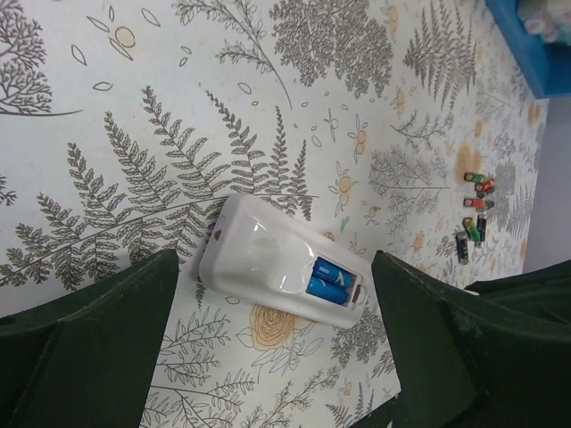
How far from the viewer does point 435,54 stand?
306 mm

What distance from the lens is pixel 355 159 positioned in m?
0.244

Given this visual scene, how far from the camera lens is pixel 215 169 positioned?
6.62 inches

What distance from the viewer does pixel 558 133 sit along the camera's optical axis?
25.51 inches

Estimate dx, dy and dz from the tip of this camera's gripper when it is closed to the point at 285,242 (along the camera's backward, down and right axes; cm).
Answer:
(-2.9, -0.5, 0.5)

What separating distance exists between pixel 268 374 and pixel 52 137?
169mm

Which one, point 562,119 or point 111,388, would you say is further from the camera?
point 562,119

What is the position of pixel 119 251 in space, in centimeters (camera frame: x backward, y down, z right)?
(-14.2, 1.4, -6.5)

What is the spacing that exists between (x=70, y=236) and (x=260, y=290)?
0.282 feet

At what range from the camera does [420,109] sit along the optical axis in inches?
11.79

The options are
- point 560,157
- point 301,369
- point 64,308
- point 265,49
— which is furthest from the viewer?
point 560,157

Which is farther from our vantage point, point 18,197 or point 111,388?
point 18,197

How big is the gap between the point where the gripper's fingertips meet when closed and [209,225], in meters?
0.041

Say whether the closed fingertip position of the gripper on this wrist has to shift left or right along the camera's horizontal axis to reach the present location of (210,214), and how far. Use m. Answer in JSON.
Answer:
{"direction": "left", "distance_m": 0.032}

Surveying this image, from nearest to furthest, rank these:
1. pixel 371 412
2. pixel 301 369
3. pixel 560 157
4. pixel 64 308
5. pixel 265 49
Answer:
pixel 64 308 < pixel 265 49 < pixel 301 369 < pixel 371 412 < pixel 560 157

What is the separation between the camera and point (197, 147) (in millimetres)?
160

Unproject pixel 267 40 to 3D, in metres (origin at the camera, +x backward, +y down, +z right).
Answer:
(-0.179, -0.091, -0.006)

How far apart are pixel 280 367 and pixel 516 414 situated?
6.65 inches

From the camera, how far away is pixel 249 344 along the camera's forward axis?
0.198 meters

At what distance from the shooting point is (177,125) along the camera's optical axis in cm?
15.2

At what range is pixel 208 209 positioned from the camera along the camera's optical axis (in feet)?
0.551

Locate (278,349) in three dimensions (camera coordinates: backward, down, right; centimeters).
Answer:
(-21.5, 8.1, 0.0)

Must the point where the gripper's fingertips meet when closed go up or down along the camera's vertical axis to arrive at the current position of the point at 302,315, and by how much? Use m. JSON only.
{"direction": "down", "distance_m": 0.038}

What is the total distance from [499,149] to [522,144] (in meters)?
0.117

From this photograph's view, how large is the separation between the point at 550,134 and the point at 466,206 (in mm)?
418

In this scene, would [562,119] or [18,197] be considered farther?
[562,119]

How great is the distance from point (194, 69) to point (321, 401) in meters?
0.234
